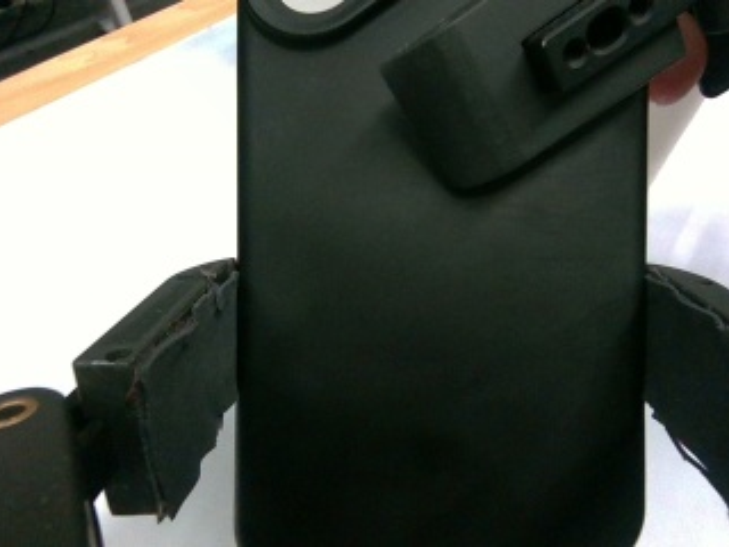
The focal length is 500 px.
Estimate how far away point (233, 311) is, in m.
0.083
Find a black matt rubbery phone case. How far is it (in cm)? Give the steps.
Pixel: (440, 320)
Edges: (243, 272), (644, 274)
Size in pixels = sqrt((644 - 243)**2 + (274 - 272)**2) = 401 px
Actual size ~ 6.8 cm
Distance = focal length * actual size / size in pixels = 500 * 6.8 / 401 = 8.5 cm
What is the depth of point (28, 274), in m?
0.242
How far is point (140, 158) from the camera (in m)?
0.297
